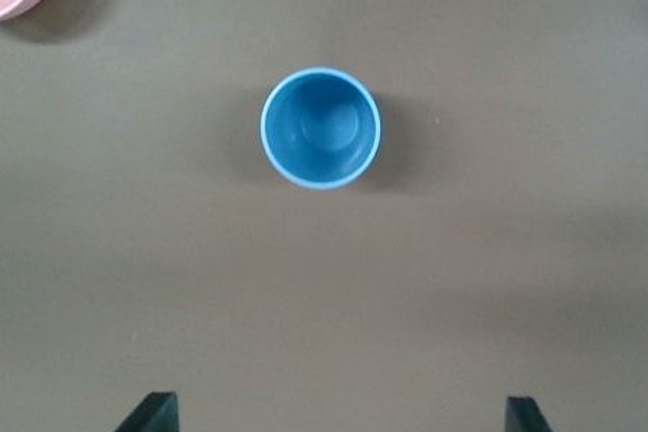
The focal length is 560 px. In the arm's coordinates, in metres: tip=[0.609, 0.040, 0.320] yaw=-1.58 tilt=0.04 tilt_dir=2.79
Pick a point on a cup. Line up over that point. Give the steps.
Cup: pixel (320, 117)
Where the gripper would land: (373, 216)
Offset right in the picture ≈ -0.043 m
Offset up in the picture ≈ 0.087 m
Picture right, in the arm's axes = (cos(yaw), sin(yaw)) = (cos(-1.58), sin(-1.58)) = (-0.009, -1.000)
Picture up, in the arm's axes = (-sin(yaw), cos(yaw)) = (1.000, -0.009)
Move = offset right × picture right + offset up × picture up = -0.043 × (-0.009, -1.000) + 0.087 × (1.000, -0.009) = (0.087, 0.042) m
New position = tip + move = (0.609, 0.040) + (0.087, 0.042) = (0.696, 0.082) m
Distance to move = √(0.087² + 0.042²) = 0.097 m
Lined up already (within 0.02 m)? 0.097 ≥ 0.02, so no
